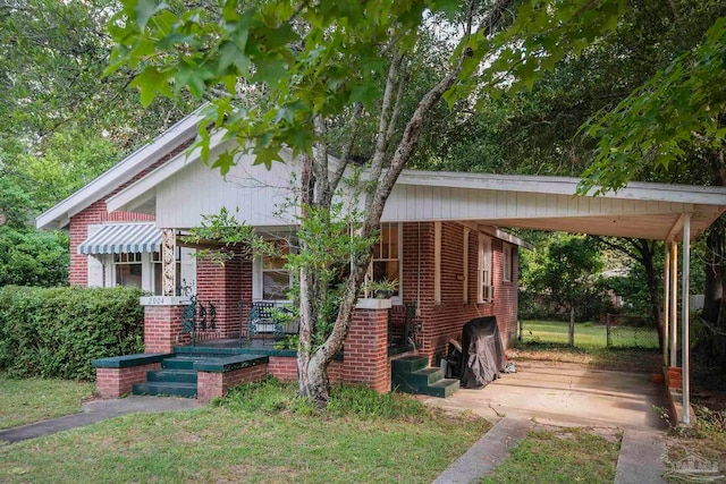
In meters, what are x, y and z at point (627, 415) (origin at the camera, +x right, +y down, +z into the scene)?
(3.82, 2.51, 8.47)

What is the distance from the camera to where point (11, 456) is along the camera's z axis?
600 cm

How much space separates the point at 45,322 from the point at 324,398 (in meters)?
6.17

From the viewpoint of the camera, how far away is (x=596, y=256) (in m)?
23.1

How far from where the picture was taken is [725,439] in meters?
6.92

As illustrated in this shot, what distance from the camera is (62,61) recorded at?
28.7 feet

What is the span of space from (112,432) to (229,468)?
212 cm

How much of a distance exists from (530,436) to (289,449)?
293cm

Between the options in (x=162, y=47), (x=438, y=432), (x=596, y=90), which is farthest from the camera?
(x=596, y=90)

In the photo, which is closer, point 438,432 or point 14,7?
point 438,432

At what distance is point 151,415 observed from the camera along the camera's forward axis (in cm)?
776

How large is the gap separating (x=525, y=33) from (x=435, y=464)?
408 cm

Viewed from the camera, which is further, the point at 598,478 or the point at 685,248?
the point at 685,248

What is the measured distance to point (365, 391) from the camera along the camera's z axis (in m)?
8.64

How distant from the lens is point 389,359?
9.74 metres

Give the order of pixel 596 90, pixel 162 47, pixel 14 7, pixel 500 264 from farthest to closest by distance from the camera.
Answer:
pixel 500 264 > pixel 596 90 > pixel 14 7 > pixel 162 47

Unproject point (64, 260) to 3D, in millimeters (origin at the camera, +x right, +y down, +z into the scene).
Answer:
(-9610, 584, 18859)

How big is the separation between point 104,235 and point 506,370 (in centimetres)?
1026

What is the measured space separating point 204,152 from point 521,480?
4.22 meters

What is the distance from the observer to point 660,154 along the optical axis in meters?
6.48

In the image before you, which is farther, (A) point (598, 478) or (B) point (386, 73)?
(B) point (386, 73)

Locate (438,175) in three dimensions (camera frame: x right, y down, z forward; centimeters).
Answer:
(114, -101, 888)

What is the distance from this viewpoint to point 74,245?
15.5 metres
